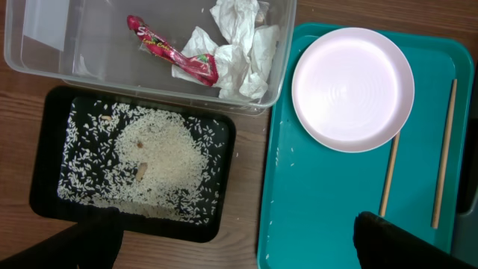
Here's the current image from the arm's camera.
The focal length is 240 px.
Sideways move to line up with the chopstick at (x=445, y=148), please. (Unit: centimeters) right: 33.0 centimeters
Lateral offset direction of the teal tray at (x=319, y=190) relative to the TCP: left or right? right
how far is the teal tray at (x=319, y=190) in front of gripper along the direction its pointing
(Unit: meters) 0.237 meters
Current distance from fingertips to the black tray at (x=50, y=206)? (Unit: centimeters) 40.8 centimeters
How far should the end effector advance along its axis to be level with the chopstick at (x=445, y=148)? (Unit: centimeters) 26.7 centimeters
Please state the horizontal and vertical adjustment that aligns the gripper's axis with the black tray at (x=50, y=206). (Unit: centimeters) left: 29.2 centimeters and down: 19.0 centimeters
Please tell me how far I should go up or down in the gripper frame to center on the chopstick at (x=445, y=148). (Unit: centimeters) down: 11.6 centimeters
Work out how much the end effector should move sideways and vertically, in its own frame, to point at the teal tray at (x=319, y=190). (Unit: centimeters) right: 12.6 centimeters and down: 17.7 centimeters
